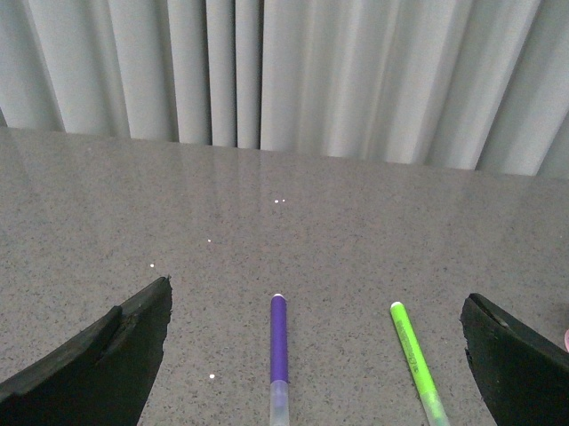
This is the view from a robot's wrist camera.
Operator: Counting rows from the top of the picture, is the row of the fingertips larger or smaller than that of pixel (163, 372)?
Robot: Smaller.
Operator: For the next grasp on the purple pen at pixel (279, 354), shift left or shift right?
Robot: Left.
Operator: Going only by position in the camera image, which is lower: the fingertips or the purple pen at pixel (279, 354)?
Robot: The purple pen at pixel (279, 354).
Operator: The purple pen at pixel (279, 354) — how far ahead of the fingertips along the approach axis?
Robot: 13.5 cm.
